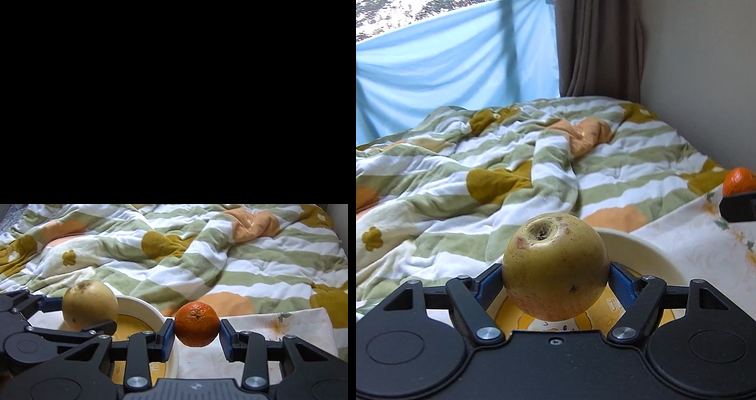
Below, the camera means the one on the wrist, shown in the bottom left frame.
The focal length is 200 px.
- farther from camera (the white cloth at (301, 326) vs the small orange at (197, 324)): The white cloth
